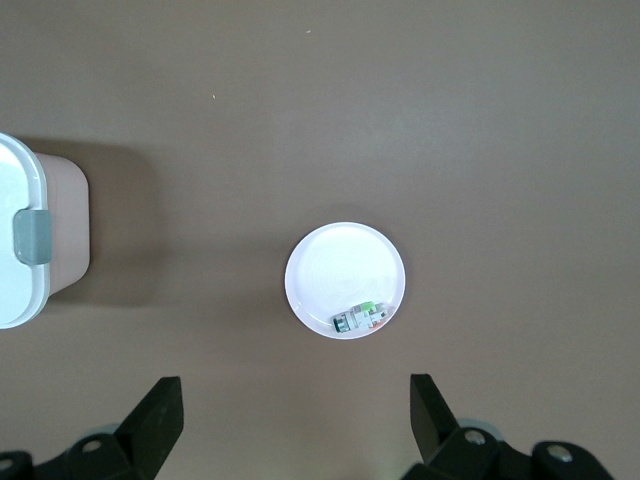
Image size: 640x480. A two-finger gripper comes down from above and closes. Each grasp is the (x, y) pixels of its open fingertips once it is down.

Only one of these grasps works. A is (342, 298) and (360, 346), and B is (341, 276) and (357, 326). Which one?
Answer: A

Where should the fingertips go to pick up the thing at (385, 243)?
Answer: [[280, 291], [307, 286]]

